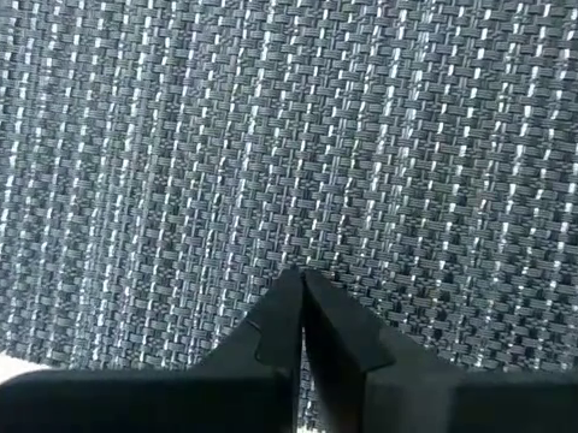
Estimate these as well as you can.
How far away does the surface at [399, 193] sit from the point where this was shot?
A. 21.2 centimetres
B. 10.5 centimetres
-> B
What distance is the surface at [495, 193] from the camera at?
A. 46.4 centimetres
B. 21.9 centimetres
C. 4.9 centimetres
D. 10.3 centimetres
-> D
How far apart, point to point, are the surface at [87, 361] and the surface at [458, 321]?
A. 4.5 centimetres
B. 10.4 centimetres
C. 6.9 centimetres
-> B
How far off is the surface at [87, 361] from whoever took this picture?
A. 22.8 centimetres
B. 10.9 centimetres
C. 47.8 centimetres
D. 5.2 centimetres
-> B
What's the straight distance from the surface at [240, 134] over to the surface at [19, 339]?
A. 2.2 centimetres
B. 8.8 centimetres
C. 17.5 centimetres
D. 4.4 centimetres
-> B
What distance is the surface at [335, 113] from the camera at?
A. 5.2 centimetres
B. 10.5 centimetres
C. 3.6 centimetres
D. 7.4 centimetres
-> B
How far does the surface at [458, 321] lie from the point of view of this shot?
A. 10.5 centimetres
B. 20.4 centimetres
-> A
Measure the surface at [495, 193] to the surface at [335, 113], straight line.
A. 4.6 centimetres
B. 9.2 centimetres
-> A
